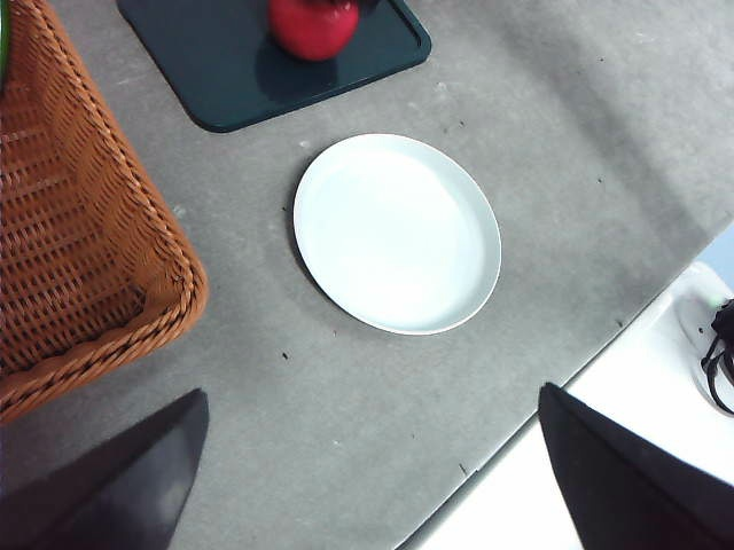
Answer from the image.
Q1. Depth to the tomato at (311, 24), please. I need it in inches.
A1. Approx. 17.7in

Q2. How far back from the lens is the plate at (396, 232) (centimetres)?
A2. Approx. 45.4cm

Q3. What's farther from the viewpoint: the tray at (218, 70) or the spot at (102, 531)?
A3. The tray at (218, 70)

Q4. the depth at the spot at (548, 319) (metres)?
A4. Approx. 0.477m

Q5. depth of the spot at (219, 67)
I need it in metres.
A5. Approx. 0.458m

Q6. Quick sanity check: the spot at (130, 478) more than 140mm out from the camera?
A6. No

